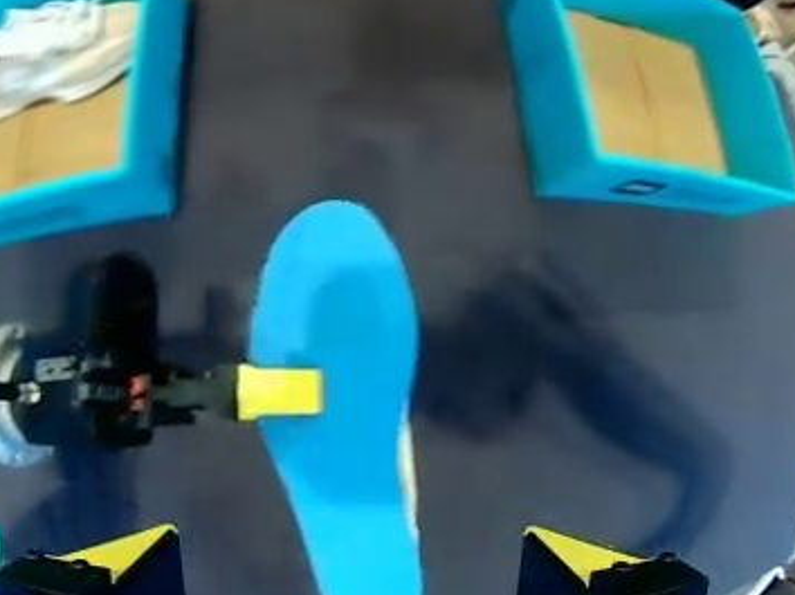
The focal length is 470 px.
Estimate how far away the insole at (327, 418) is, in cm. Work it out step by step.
Physical size ~ 7.5 cm
Edge pixels: (260, 420), (408, 417)
Apparent size = sqrt((408 - 260)**2 + (420 - 417)**2) = 148 px
Distance from the camera = focal length * physical size / apparent size = 470 * 7.5 / 148 = 23.8 cm
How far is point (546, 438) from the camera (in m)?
0.521
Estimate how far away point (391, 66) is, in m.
0.475
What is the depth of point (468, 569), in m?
0.527
